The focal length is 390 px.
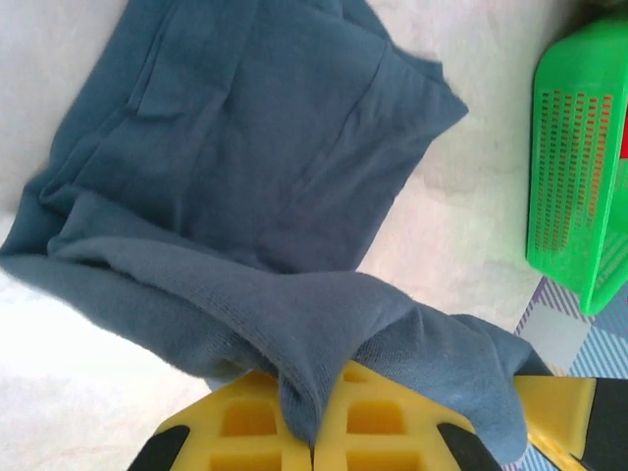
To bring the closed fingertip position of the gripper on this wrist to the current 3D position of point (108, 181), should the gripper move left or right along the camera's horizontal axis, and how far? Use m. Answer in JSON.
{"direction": "left", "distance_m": 0.103}

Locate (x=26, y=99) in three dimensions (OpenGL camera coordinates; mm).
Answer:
(-125, 61, -168)

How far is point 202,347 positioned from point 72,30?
165mm

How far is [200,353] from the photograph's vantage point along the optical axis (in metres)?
0.09

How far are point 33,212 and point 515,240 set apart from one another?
0.53m

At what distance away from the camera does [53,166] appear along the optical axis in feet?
0.59

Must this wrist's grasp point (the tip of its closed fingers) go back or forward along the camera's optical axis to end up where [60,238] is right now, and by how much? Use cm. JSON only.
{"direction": "forward", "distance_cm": 8.3}

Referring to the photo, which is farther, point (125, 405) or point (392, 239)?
point (392, 239)

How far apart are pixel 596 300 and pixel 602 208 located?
0.635ft

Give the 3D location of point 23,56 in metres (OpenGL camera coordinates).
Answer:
(-0.122, 0.077, -0.163)

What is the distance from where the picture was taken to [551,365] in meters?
0.64

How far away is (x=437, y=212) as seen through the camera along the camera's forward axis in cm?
38.3

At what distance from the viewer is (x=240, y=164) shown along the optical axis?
0.787ft

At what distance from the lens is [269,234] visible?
270 mm

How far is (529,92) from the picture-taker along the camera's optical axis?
41.5 centimetres

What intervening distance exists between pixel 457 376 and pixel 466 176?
0.32 meters

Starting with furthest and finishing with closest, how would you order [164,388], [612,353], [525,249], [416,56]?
[612,353], [525,249], [416,56], [164,388]

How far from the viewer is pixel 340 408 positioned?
0.07 metres

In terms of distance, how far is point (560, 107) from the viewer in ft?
1.27

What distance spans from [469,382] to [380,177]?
218mm

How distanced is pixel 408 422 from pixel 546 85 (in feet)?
1.46

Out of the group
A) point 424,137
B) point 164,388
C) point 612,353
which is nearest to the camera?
point 164,388

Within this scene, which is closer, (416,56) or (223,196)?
(223,196)

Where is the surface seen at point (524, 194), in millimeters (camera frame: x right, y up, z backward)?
(275, 53, -486)

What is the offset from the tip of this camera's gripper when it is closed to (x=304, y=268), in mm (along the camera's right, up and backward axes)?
(-4, 12, -197)

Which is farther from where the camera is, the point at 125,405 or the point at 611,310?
the point at 611,310

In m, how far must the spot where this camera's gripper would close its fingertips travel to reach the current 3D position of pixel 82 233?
0.14
